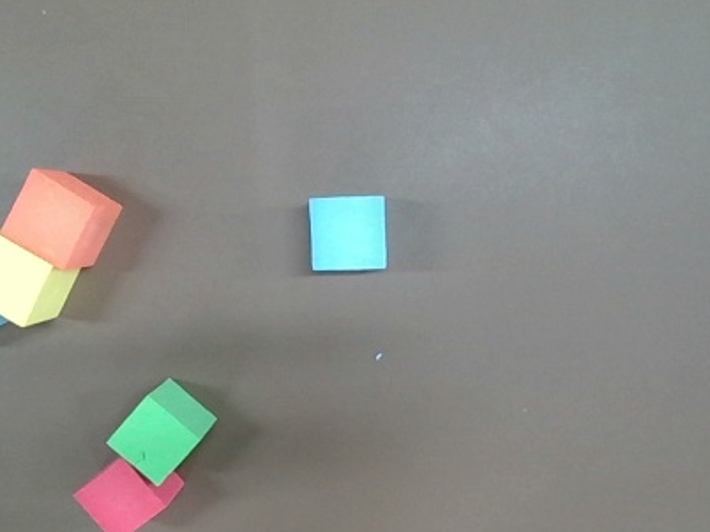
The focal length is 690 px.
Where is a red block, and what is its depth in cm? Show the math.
Position in the image: (59, 220)
Edges: (41, 257), (82, 181)
Size in pixels = sqrt((82 - 41)^2 + (257 - 181)^2) = 86 px
True size: about 7.4 cm
Depth = focal length * true size / size in pixels = 690 * 7.4 / 86 = 59.4 cm
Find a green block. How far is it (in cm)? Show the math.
Position in the image: (170, 423)
Edges: (133, 464), (192, 396)
Size in pixels = sqrt((192 - 133)^2 + (464 - 396)^2) = 90 px
True size: about 7.9 cm
Depth = focal length * true size / size in pixels = 690 * 7.9 / 90 = 60.6 cm
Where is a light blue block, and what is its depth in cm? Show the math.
Position in the image: (347, 225)
Edges: (312, 234), (386, 232)
Size in pixels = sqrt((386 - 312)^2 + (234 - 232)^2) = 74 px
True size: about 6.0 cm
Depth = focal length * true size / size in pixels = 690 * 6.0 / 74 = 55.9 cm
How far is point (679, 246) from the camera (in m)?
0.610
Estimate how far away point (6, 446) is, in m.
0.659
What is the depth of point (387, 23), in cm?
57.6
